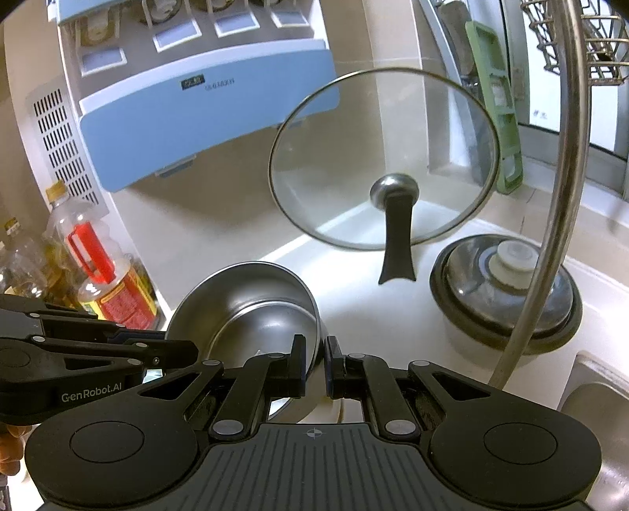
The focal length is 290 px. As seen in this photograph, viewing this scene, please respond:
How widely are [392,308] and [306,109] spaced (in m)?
0.293

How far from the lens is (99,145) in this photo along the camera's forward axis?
20.4cm

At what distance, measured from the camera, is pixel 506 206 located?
41.0cm

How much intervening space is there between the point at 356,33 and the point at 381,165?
0.279 meters

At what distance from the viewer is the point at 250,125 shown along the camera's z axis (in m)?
0.297

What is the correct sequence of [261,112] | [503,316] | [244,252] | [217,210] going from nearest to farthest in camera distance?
[503,316] < [261,112] < [217,210] < [244,252]

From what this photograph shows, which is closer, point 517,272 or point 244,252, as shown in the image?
point 517,272

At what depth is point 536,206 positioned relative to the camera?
364mm

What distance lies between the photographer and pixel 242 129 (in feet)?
0.962

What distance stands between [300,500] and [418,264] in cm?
48.1

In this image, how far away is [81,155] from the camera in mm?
420

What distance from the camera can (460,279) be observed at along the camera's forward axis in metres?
0.298

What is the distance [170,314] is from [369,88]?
527 millimetres

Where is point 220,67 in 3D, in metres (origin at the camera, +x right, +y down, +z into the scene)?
(-0.089, -0.216, 0.246)

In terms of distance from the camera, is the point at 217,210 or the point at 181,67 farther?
the point at 217,210

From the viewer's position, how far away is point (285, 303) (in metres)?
0.200

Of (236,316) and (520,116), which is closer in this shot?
(236,316)

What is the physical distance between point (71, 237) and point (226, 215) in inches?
9.36

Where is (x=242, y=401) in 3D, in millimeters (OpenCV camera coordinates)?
(-16, 31, 68)

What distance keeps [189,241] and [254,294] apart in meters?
0.228

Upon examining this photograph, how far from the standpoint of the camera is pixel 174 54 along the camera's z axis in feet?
0.733

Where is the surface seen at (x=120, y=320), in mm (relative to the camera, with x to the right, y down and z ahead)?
(-290, 71, 396)

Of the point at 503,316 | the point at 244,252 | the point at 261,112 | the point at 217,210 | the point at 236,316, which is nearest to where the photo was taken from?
the point at 236,316
